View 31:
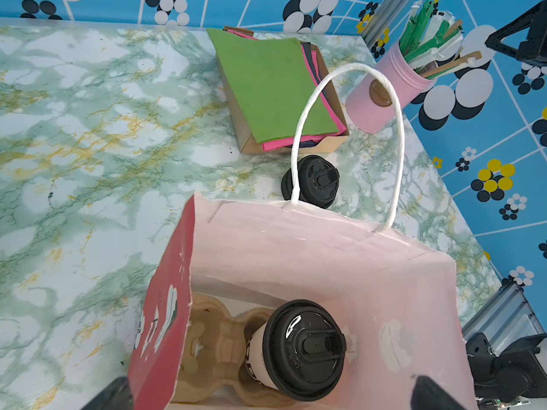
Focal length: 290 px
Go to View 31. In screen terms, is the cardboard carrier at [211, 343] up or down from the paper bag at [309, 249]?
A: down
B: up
A
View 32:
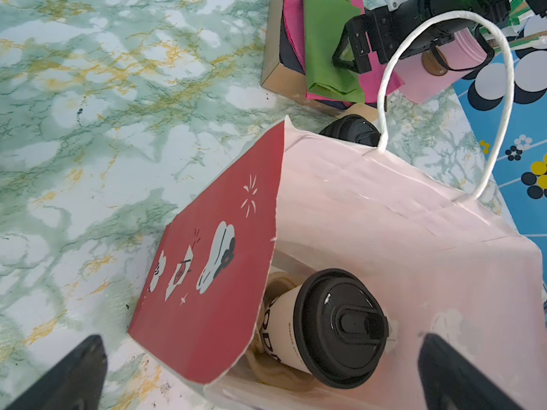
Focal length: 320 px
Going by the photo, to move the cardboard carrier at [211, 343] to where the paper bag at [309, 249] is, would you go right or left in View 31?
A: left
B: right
B
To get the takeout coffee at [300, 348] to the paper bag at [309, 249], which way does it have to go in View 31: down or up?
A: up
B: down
A
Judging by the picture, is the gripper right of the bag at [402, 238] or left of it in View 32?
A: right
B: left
B
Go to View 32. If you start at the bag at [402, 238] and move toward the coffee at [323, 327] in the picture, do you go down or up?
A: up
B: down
B
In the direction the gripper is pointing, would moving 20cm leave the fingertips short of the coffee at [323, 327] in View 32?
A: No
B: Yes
A
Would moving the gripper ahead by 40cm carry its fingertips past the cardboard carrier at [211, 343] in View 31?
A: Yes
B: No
A
